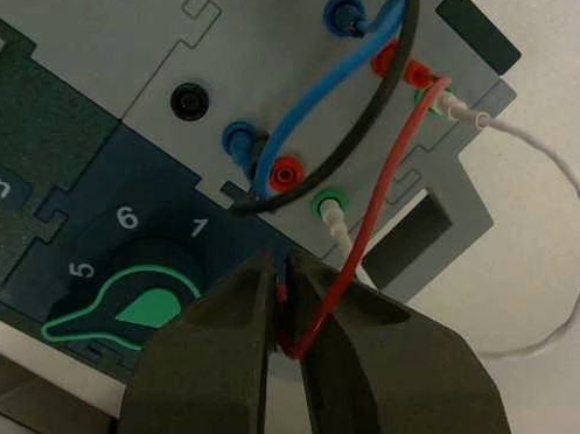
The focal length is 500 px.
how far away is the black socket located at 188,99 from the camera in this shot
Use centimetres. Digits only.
18
